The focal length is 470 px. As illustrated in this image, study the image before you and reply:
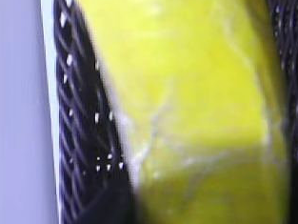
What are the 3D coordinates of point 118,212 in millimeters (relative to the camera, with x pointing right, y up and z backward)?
(-6, -20, -95)

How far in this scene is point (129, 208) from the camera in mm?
98

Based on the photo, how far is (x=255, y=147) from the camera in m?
0.085

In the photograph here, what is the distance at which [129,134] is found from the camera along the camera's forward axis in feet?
0.300

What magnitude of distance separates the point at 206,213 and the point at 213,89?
2.4 cm

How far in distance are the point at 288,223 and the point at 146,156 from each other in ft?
0.111

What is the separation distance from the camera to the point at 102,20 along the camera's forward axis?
8.6 centimetres

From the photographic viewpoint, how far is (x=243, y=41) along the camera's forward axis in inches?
3.16

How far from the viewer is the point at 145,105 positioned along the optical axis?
0.285 feet

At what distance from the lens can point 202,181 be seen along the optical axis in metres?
0.088

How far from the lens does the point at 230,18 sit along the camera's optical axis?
0.079 m

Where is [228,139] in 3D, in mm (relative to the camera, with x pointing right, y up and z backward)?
(14, -5, -85)

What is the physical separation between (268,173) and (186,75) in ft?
0.078

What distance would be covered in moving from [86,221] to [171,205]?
0.053ft
